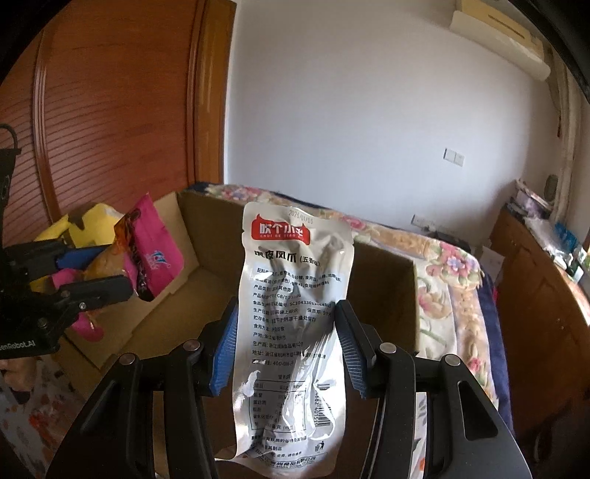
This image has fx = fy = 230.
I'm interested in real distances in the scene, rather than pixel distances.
The segment joining the spot at pixel [395, 162] and the spot at pixel [325, 83] has a length of 0.81 m.
In terms of distance to the camera, between the spot at pixel [395, 162] and the spot at pixel [451, 297] the larger belongs to the spot at pixel [395, 162].
The direct distance between the spot at pixel [288, 198] and the spot at pixel [451, 297] works out to 0.90 m.
The z-distance from the camera to the spot at pixel [295, 341] is 0.10 m.
The camera is separated from the spot at pixel [460, 202] by 1.40 m.
